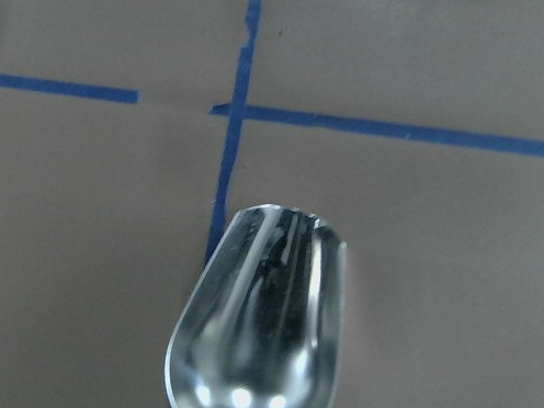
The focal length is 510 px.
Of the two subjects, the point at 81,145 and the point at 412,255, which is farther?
the point at 81,145

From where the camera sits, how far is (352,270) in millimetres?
333

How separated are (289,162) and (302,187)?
19mm

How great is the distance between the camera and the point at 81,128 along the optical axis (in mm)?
357

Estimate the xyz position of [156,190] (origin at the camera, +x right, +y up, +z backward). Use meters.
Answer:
(-0.081, 0.010, -0.349)

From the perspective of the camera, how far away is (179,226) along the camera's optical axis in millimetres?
346

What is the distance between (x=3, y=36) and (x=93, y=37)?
7.2 cm

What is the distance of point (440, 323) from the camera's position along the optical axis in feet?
1.07

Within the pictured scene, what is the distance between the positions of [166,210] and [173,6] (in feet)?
0.48

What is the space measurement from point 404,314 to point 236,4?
23.6 cm

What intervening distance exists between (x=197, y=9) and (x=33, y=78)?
0.433ft

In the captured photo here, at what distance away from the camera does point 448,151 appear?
33.2 centimetres

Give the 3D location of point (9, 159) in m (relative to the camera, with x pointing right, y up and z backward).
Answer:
(-0.192, 0.032, -0.361)

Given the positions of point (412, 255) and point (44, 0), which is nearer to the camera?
point (412, 255)

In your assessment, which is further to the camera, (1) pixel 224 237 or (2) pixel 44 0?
(2) pixel 44 0

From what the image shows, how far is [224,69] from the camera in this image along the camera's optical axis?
348mm

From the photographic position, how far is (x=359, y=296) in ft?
1.09

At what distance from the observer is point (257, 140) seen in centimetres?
34.4

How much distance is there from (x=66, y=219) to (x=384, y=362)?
236 mm

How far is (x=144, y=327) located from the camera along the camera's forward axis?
345 millimetres

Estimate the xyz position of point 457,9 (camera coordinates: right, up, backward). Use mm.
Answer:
(121, 128, -335)
